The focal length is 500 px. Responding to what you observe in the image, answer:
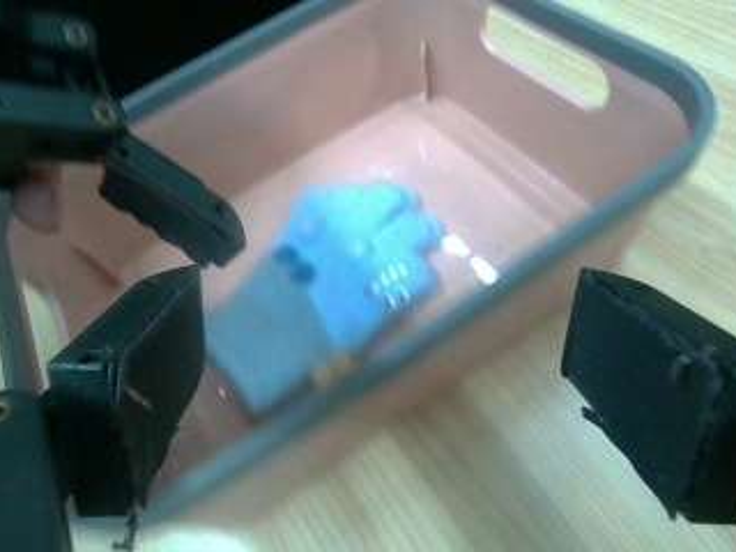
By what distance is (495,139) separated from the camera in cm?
29.9

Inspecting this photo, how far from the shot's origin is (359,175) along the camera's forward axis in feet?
1.00

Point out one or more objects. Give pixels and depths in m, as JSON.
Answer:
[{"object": "blue glove", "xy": [336, 286], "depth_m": 0.241}]

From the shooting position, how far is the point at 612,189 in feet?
0.81

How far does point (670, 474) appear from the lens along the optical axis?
0.07 metres

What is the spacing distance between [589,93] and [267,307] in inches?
9.33

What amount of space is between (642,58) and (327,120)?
0.573 ft

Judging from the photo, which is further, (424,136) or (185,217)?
(424,136)

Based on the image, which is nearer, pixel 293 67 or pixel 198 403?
pixel 198 403

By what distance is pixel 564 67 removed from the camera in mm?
331

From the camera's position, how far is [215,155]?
11.22 inches

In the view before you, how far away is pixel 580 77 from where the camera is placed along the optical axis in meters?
0.32

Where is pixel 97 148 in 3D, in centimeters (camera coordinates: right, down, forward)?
(-6.7, -3.1, 11.8)

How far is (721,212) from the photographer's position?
0.26 m

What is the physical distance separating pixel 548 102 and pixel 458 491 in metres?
0.19

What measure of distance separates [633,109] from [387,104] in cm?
15.8

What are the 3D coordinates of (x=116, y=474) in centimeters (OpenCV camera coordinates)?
(-3.3, 2.6, 6.3)

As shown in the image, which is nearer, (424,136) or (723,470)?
(723,470)
